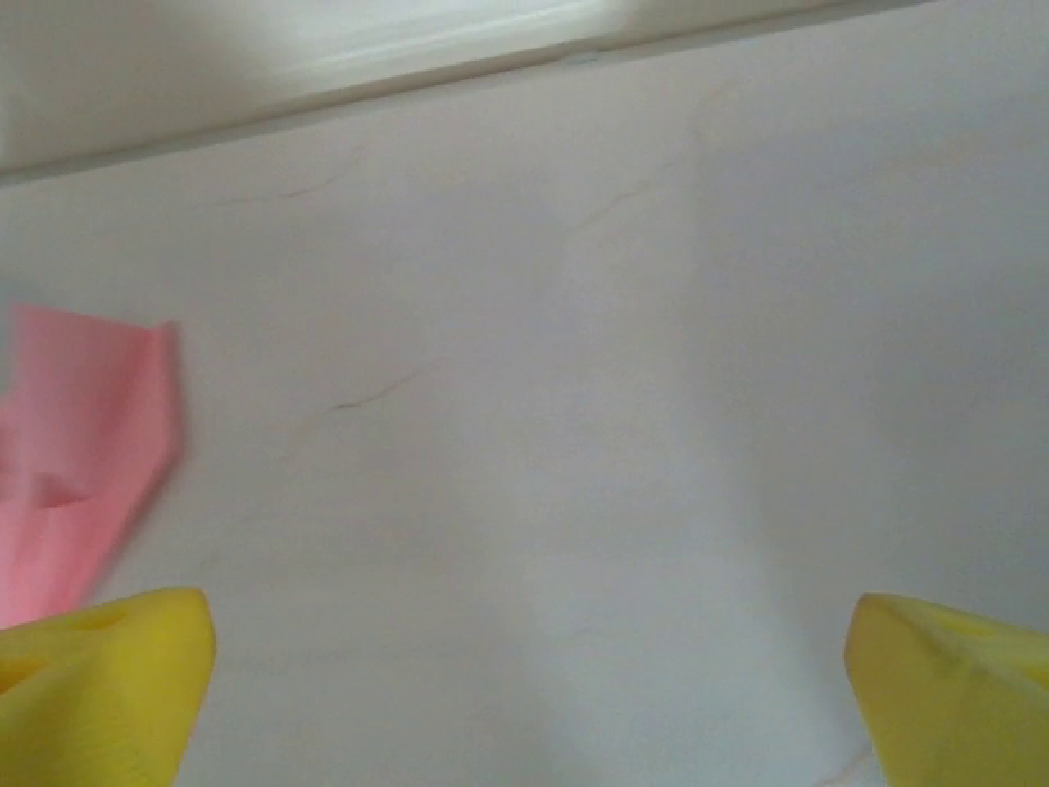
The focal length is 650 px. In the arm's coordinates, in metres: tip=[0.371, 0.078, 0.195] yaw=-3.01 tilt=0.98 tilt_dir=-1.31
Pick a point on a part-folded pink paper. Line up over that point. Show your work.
Part-folded pink paper: pixel (89, 417)
Going straight down, the gripper lands at: (617, 698)
Gap right in the image: about -0.278 m
Gap up in the image: about 0.140 m
Image right, in the arm's axes = (cos(yaw), sin(yaw)) = (cos(-3.01), sin(-3.01)) = (-0.991, -0.131)
Image up, in the arm's axes = (-sin(yaw), cos(yaw)) = (0.131, -0.991)
Move = gap right * image right + gap up * image up = -0.278 * (-0.991, -0.131) + 0.140 * (0.131, -0.991) = (0.294, -0.102) m
Target = tip + move = (0.371, 0.078) + (0.294, -0.102) = (0.665, -0.024) m
Length of the move = sqrt(0.294^2 + (-0.102)^2) = 0.311 m
Lined up before moving (within 0.02 m)? 0.311 >= 0.02, so no
